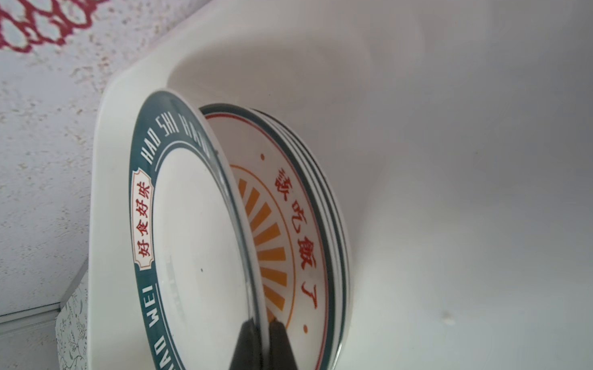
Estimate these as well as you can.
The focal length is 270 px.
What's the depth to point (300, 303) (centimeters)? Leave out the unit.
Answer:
12.9
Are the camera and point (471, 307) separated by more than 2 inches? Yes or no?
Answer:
yes
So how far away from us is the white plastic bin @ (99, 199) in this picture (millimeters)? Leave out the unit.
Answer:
207
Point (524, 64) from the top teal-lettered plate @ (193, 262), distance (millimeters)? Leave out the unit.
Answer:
184
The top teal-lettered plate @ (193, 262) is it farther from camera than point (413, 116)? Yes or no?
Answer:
yes
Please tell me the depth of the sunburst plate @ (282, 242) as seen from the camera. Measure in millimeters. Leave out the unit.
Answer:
136
